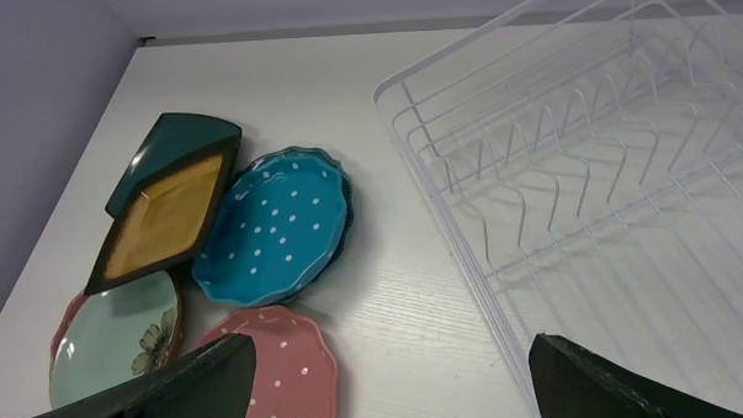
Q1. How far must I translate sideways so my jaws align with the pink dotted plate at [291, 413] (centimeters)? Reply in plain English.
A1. The arm's lateral step to align the jaws with the pink dotted plate at [291, 413] is 10.0 cm left.

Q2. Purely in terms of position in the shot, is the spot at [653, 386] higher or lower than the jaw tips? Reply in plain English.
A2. In the shot, the spot at [653, 386] appears lower than the jaw tips.

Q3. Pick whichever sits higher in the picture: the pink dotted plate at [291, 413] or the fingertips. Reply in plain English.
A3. The fingertips are higher in the picture.

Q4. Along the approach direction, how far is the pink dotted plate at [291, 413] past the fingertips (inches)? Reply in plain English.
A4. Measured along the approach axis, the fingertips are short of the pink dotted plate at [291, 413] by 5.3 in.

